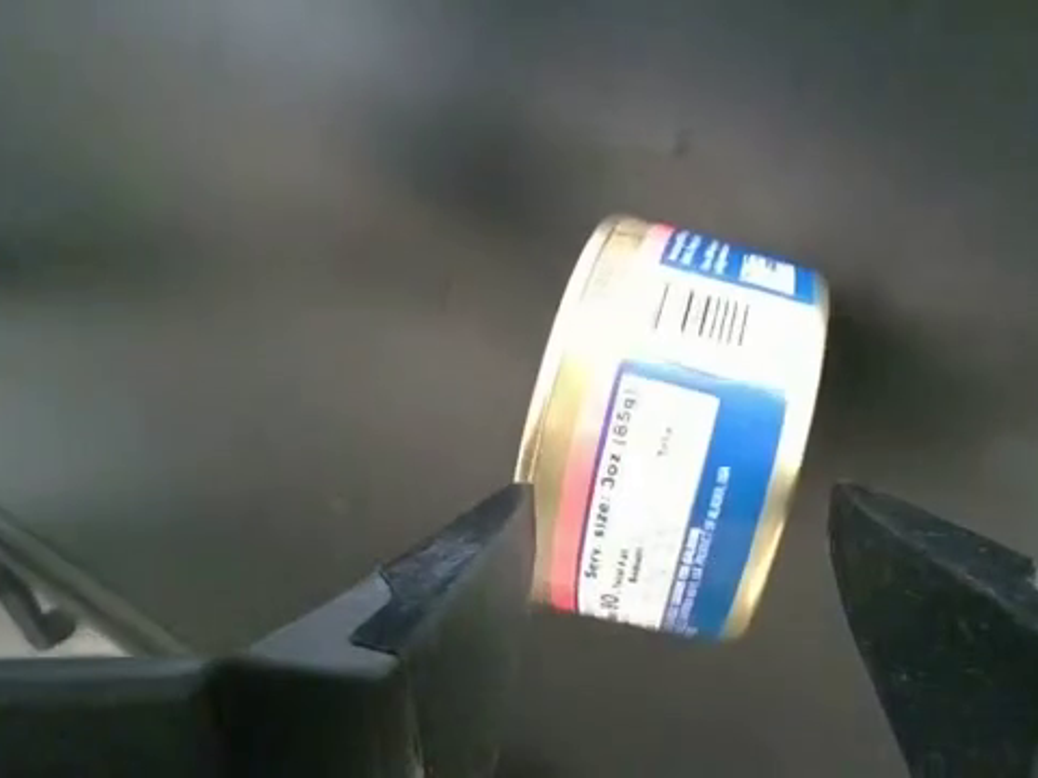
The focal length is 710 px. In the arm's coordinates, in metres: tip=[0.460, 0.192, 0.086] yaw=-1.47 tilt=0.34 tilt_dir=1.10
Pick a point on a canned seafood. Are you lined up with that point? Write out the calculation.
Canned seafood: at (673, 433)
Spot straight below the gripper: (696, 498)
Error right in the image ≈ -0.004 m
Error up in the image ≈ 0.010 m
Image right, in the arm's axes = (cos(yaw), sin(yaw)) = (cos(-1.47), sin(-1.47)) = (0.101, -0.995)
Image up, in the arm's axes = (-sin(yaw), cos(yaw)) = (0.995, 0.101)
Move = error right · image right + error up · image up = -0.004 · (0.101, -0.995) + 0.010 · (0.995, 0.101) = (0.010, 0.005) m
New position = tip + move = (0.460, 0.192) + (0.010, 0.005) = (0.470, 0.197) m
Distance to move = √(0.010² + 0.005²) = 0.011 m
Lined up (within 0.02 m)? 0.011 < 0.02, so yes
